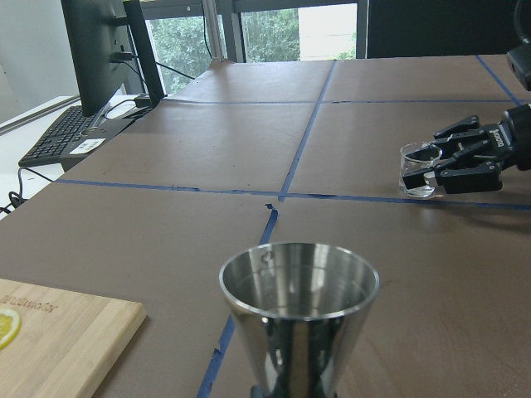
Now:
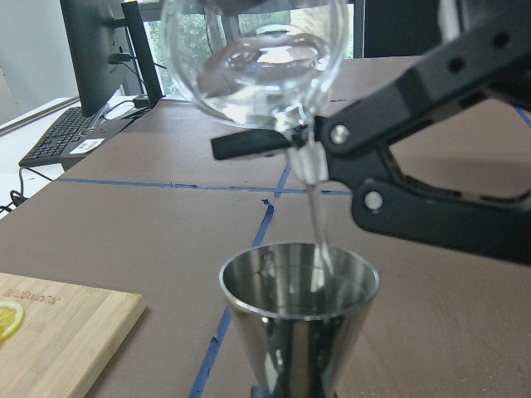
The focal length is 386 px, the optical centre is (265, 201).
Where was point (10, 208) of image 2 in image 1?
[8, 210]
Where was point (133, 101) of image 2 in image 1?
[134, 100]
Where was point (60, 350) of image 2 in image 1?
[58, 361]
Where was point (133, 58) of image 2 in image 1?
[135, 57]
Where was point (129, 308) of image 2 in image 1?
[129, 316]
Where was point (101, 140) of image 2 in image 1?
[102, 140]
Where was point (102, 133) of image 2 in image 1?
[103, 133]
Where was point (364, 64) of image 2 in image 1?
[368, 65]
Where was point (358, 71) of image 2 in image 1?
[362, 72]
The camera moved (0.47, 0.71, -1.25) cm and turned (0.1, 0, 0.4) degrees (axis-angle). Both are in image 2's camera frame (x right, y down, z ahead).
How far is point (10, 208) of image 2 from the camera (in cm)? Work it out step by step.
In image 1: (8, 210)
Lens distortion: small
Without the rotation = (8, 210) rotated by (-0.1, 0, -0.4) degrees = (8, 212)
Shift in y = 212 - 208 = 4 px, too small to triangulate
Depth by eye ≈ 67.7 cm
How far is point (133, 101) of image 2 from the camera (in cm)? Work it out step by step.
In image 1: (134, 100)
Lens distortion: small
Without the rotation = (134, 100) rotated by (-0.1, 0, -0.4) degrees = (133, 102)
Shift in y = 102 - 101 = 1 px, too small to triangulate
Depth by eye ≈ 114.9 cm
